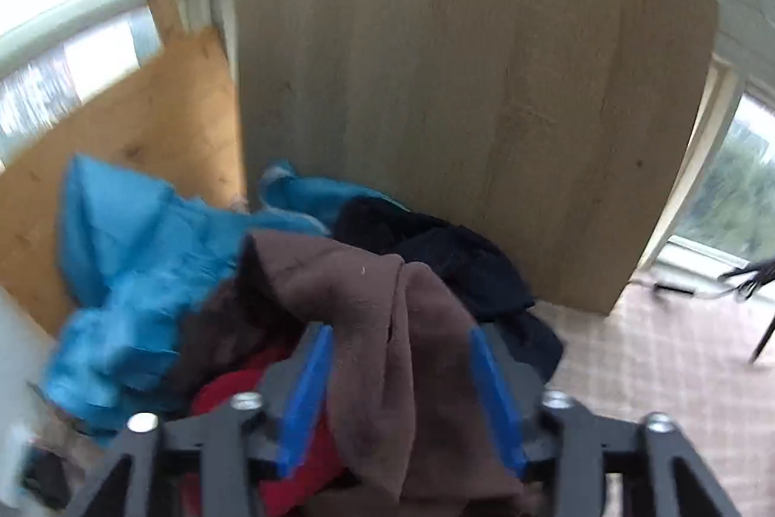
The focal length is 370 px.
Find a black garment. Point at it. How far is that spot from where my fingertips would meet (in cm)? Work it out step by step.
Where the fingertips would meet: at (402, 334), depth ≈ 12.9 cm
Black garment: at (466, 261), depth ≈ 33.2 cm
Forward = object depth - fingertip depth = 33.2 - 12.9 = 20.3 cm
Right of the fingertips ≈ 6.1 cm
Down from the fingertips ≈ -1.2 cm
Straight-line distance = sqrt(forward^2 + right^2 + down^2) = sqrt(20.3^2 + 6.1^2 + (-1.2)^2) = 21.2 cm
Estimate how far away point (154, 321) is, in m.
0.262
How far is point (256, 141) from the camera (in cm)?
45.8
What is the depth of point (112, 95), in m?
0.309
